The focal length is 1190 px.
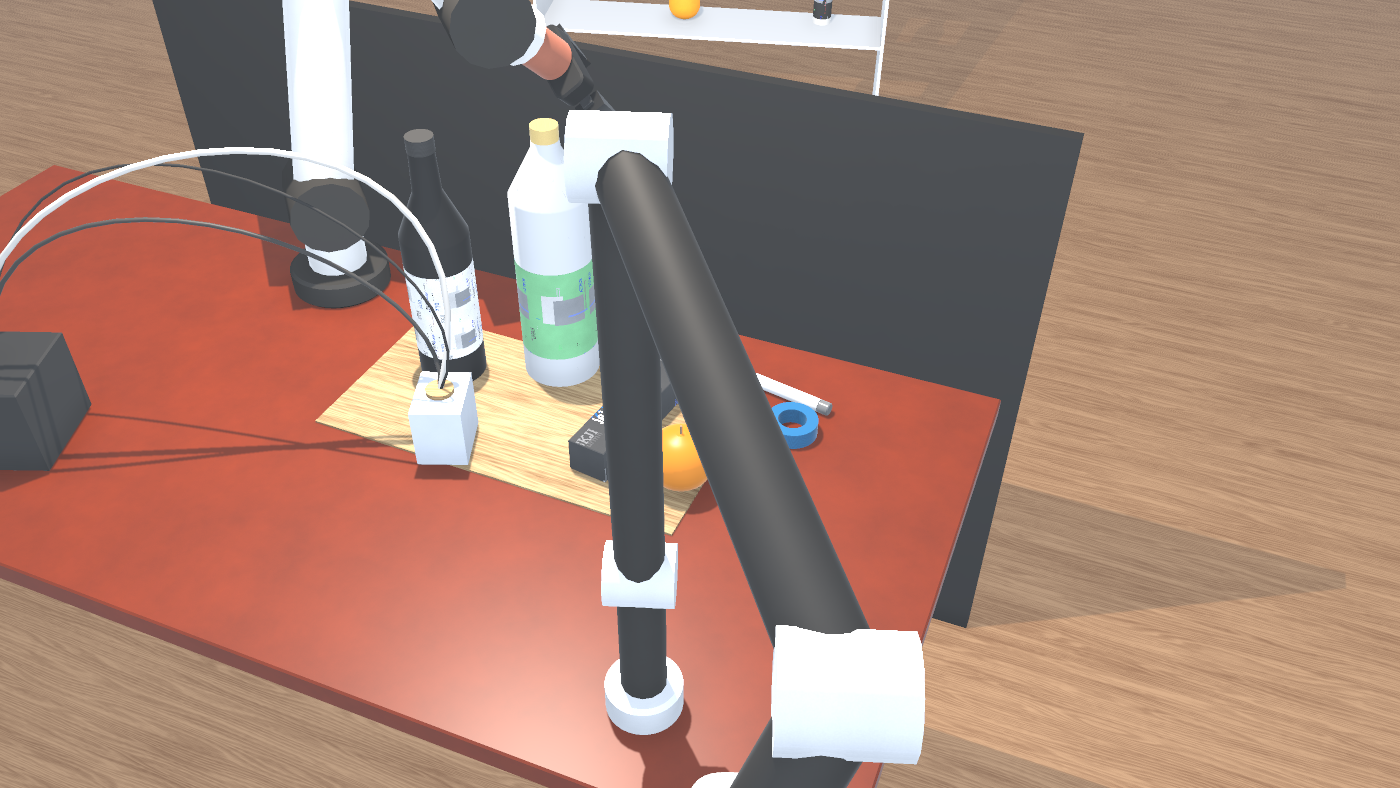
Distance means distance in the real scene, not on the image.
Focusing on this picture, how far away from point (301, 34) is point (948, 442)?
84.4 cm

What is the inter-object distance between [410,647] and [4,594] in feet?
4.490

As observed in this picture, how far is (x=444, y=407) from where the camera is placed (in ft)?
4.048

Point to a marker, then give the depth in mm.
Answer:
(794, 395), 1356 mm

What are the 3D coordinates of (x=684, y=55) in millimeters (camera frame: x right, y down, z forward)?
(-50, -1096, 3839)

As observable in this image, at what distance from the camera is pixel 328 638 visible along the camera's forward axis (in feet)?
3.599

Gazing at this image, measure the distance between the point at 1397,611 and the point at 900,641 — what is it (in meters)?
1.992

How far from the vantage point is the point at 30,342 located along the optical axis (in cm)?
126.2

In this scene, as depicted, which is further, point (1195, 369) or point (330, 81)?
point (1195, 369)

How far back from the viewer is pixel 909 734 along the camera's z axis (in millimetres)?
450

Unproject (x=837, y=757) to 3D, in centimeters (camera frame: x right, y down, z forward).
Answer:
(5.4, 14.1, 46.2)

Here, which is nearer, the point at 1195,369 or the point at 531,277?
the point at 531,277

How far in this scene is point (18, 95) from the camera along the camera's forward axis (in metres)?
3.567

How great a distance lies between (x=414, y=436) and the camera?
1.248 metres

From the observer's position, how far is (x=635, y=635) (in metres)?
0.954

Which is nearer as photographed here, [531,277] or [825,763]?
[825,763]

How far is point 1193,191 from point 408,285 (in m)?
2.544

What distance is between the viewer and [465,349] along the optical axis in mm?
1353
